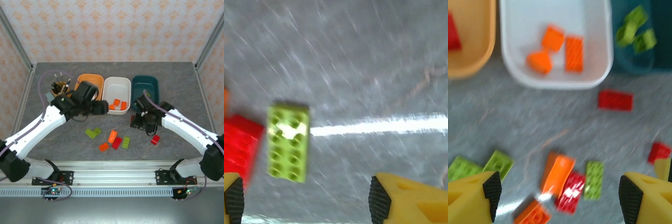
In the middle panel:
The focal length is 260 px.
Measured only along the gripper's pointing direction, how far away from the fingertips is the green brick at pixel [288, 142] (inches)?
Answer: Roughly 3.8in.
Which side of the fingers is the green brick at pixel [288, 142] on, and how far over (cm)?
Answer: 1.3cm left.
